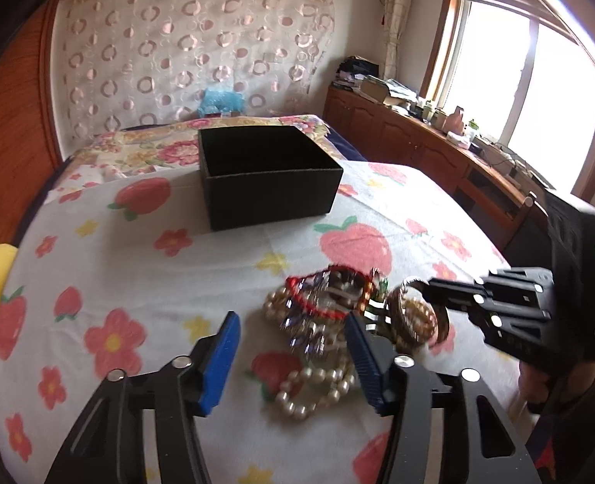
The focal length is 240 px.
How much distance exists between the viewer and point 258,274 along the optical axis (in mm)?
186

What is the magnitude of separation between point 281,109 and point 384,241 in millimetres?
2055

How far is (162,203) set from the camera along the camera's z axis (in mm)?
227

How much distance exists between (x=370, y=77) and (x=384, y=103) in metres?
0.276

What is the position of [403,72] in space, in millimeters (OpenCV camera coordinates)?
(929, -1508, 1538)

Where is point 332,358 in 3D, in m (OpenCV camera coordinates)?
(0.022, 0.073, 0.137)

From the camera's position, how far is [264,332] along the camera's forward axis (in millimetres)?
152

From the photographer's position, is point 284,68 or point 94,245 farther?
point 284,68

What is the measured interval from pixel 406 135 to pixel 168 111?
1.801m

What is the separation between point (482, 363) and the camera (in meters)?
0.151

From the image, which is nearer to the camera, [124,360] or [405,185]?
[124,360]

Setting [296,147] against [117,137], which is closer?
[296,147]

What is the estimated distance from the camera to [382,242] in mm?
243

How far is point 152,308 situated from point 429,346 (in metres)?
0.220

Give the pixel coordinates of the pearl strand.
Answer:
(313, 384)

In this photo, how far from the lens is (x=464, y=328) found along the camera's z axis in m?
0.178

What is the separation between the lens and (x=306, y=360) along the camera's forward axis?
136 mm

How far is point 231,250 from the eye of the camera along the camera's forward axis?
0.650 feet
